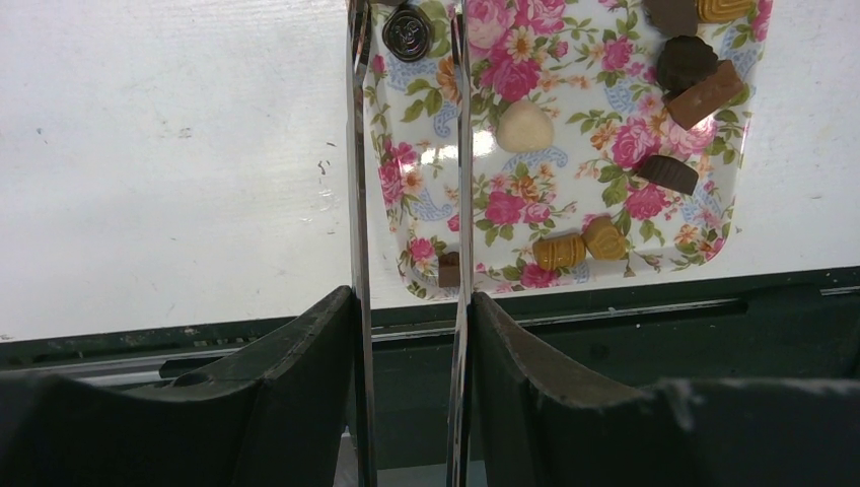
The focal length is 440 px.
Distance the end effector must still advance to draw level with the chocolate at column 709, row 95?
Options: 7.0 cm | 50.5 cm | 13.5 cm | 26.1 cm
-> 13.5 cm
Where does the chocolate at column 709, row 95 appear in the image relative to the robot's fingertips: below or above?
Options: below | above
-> above
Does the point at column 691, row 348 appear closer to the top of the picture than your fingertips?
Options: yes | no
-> no
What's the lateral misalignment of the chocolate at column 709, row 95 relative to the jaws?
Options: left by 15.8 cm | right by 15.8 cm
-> right by 15.8 cm
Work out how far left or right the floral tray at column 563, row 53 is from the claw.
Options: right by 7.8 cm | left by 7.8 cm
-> right by 7.8 cm
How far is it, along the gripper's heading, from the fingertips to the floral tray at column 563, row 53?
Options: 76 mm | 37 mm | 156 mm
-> 156 mm
